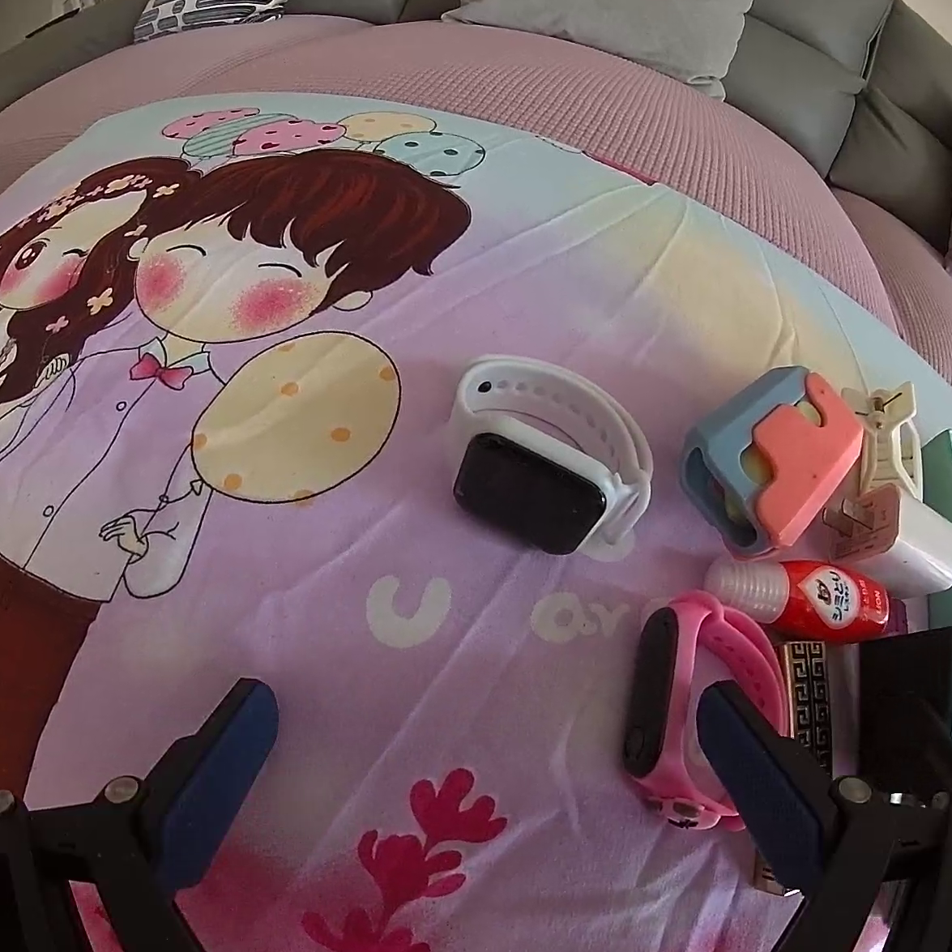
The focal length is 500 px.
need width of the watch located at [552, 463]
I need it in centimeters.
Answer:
Around 5.4cm.
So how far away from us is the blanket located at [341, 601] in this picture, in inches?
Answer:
Around 4.9in.
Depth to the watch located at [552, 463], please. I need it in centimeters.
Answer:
Around 11.3cm.
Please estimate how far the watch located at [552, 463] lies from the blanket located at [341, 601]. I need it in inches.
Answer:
Around 2.5in.
